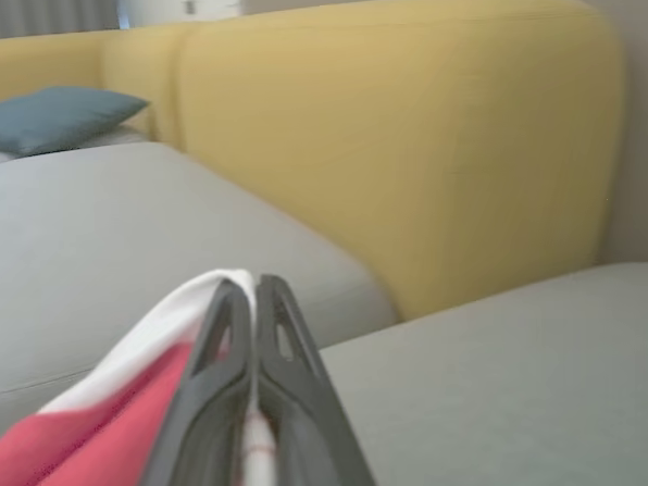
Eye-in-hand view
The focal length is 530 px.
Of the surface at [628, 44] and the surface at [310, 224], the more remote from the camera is the surface at [310, 224].
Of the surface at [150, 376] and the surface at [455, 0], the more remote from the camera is the surface at [455, 0].
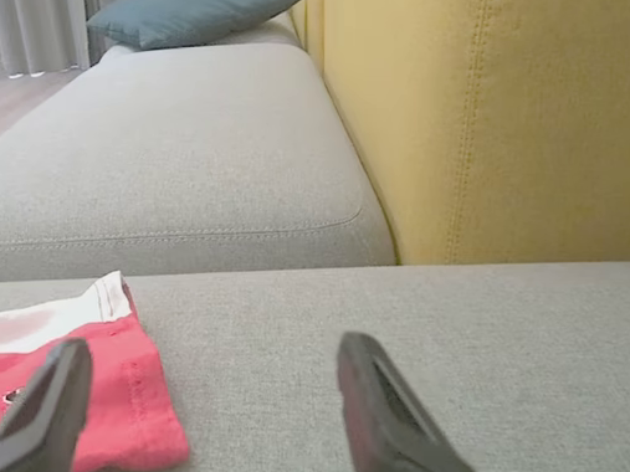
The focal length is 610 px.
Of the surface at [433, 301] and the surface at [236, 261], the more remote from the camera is the surface at [236, 261].
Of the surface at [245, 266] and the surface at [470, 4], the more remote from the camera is the surface at [245, 266].
